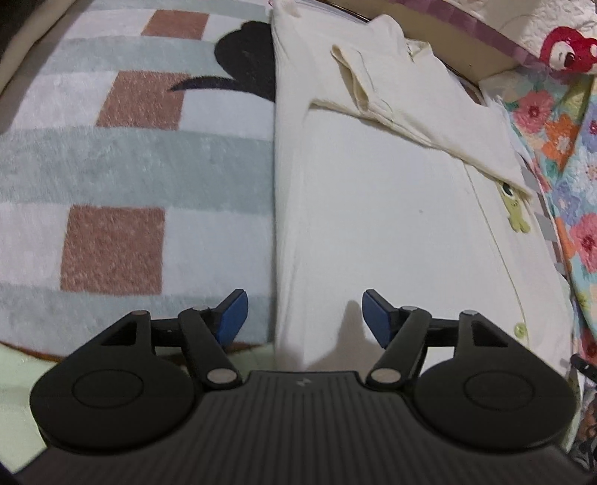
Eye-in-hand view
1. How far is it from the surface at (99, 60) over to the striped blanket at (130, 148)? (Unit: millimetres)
132 millimetres.
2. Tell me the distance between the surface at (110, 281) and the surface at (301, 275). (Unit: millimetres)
124 millimetres.
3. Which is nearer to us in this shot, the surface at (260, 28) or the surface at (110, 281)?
The surface at (110, 281).
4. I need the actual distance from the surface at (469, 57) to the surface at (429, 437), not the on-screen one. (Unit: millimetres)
731 millimetres.
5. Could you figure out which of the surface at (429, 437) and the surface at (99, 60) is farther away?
The surface at (99, 60).
